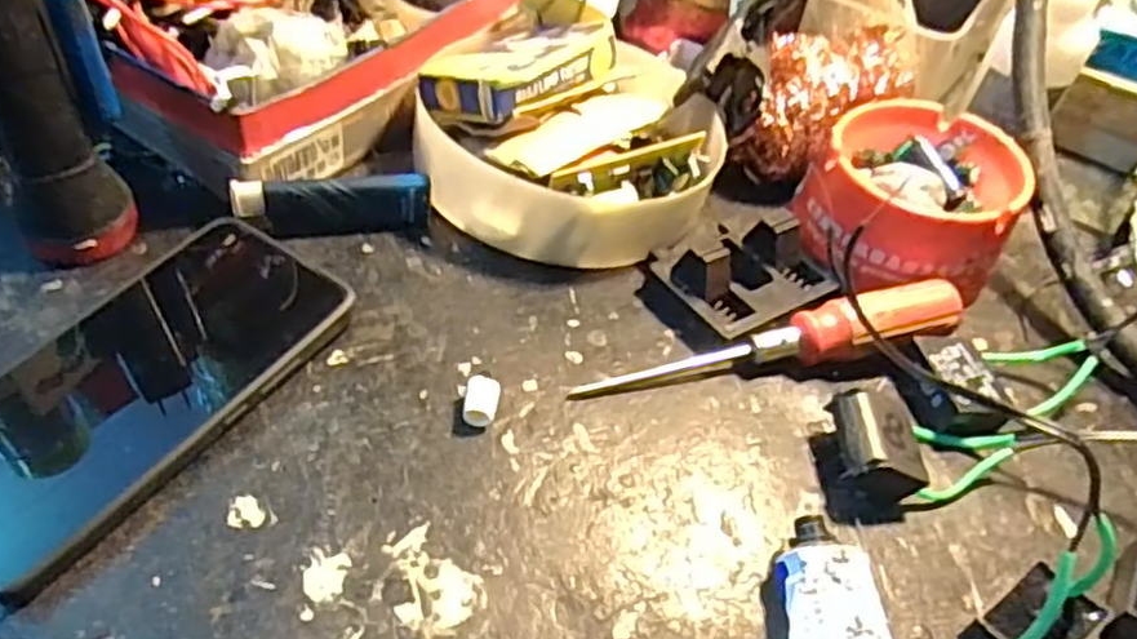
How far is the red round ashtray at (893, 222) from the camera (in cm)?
35.7
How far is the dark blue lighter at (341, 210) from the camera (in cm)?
35.7
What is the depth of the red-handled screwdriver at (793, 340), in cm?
32.2
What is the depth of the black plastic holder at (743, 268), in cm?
34.9
